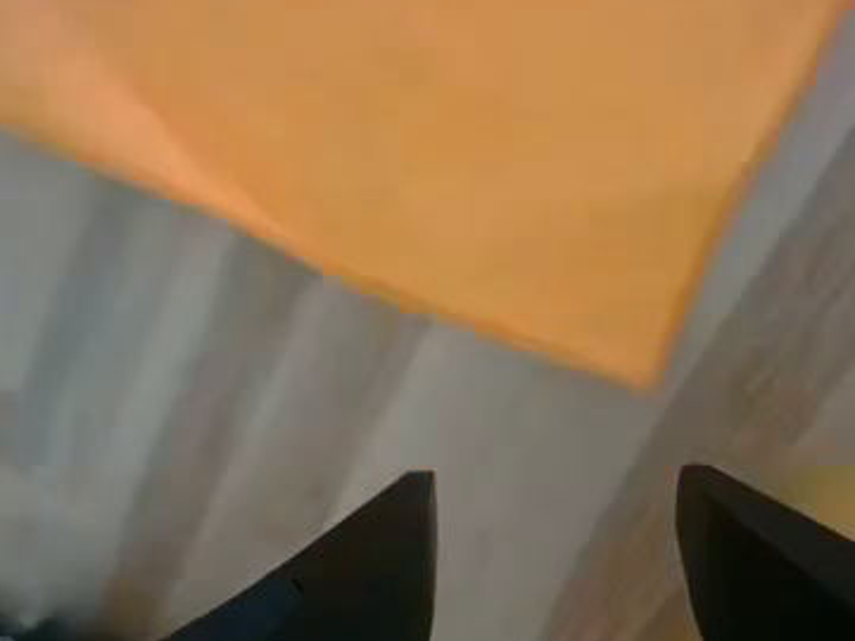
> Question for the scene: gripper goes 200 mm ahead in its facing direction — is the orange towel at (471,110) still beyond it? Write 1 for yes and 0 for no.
0
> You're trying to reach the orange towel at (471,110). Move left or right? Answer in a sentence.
To reach the orange towel at (471,110), the hand has to go left.
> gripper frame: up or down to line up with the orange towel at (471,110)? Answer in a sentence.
In the gripper's own frame, pointing straight at the orange towel at (471,110) requires the gripper to move up.
